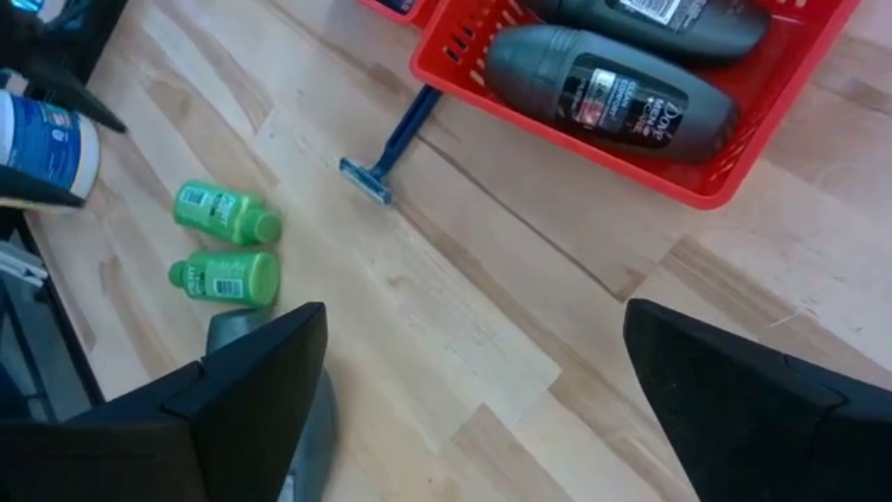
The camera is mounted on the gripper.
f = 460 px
In a mirrored copy of the camera image, which side of the black bottle at pixel (611, 95) would the green bottle at pixel (215, 209) appear on: left or right?
[A] right
[B] left
[A]
With left and right reversed by mistake, which of the black bottle at pixel (611, 95) or the green bottle at pixel (215, 209) would be picked as 'the one on the right'?
[A] the green bottle
[B] the black bottle
[A]
With only the camera's flash lighting them and equally reflective surfaces, which should I tell someone will look dimmer, the green bottle at pixel (215, 209) or the black bottle at pixel (611, 95)?
[A] the green bottle
[B] the black bottle
[A]
